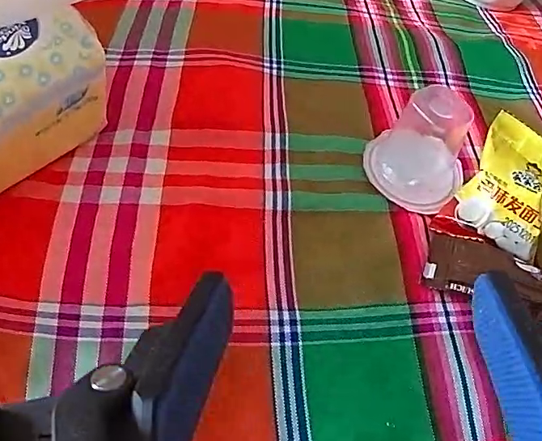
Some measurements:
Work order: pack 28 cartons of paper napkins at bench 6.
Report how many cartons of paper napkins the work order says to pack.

The work order says to pack 28 cartons.

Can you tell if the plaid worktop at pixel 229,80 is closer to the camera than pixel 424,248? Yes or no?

no

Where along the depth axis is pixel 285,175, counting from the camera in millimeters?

211

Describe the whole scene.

A surface covered with a red, green and brown plaid cloth fills the view, with a soft yellow and orange package at the upper left. On the right are a translucent plastic cup, a yellow packet with red Chinese writing and a dark brown wrapper. Two gripper fingers, one dark and one with a blue inner face, reach in from the bottom.

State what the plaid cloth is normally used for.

It is normally used to cover and protect a surface such as a table.

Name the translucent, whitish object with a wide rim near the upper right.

A small plastic cup

